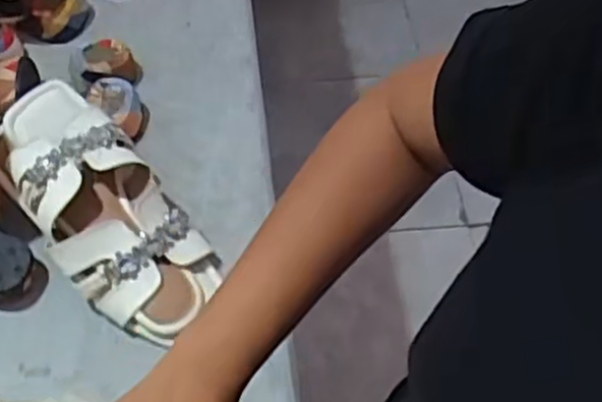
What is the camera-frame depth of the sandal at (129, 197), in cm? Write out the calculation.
Edge pixels: (15, 101), (186, 325)
Real size parallel to the image plane ~ 22.7 cm
Size in pixels = sqrt((186 - 15)**2 + (325 - 101)**2) = 282 px
Focal length ~ 760 px
Distance = focal length * real size / size in pixels = 760 * 22.7 / 282 = 61.2 cm
